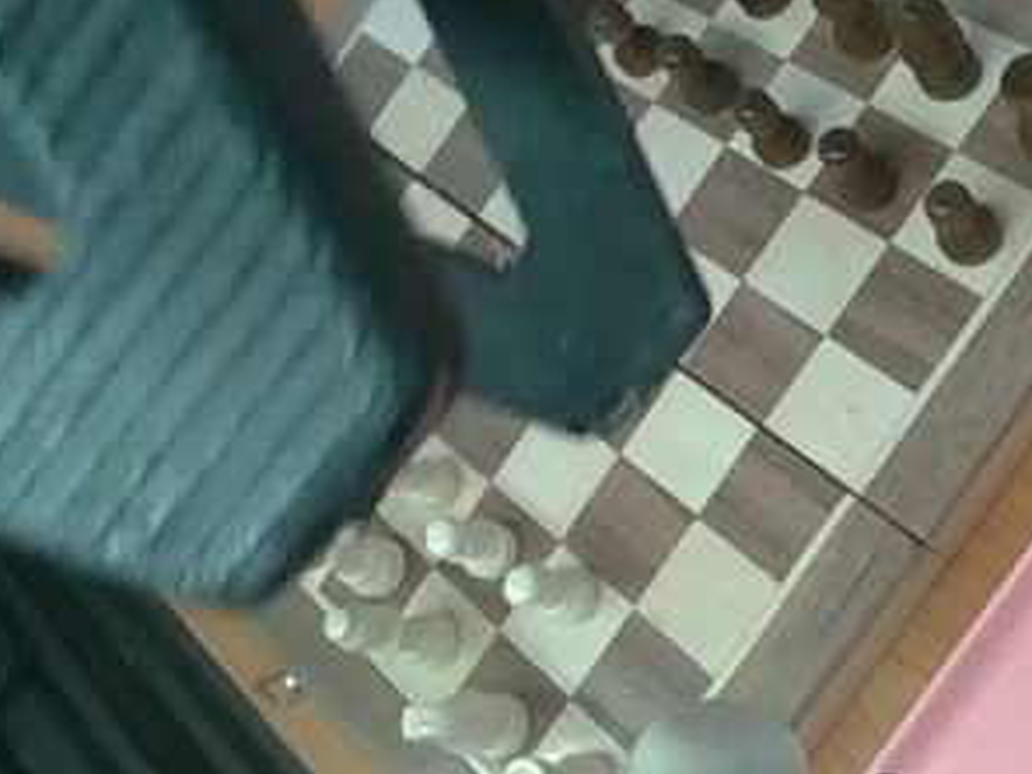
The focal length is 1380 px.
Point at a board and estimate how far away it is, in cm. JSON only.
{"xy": [764, 516], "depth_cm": 35.5}
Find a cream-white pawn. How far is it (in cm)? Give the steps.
Location: (561, 593)
Endpoints: (505, 593), (596, 593)
Apparent size = 596 − 505 = 91 px
True size ≈ 2.6 cm
Depth = focal length × true size / apparent size = 1380 × 2.6 / 91 = 39.4 cm
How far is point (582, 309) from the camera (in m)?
0.112
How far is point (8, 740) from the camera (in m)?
0.489
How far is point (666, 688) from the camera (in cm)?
35.4
